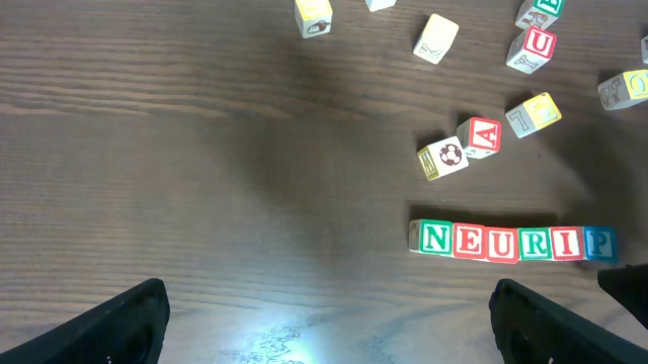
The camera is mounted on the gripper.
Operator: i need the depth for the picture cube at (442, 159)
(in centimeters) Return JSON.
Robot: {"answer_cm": 29.7}
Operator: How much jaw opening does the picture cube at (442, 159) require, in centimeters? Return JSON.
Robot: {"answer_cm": 4.0}
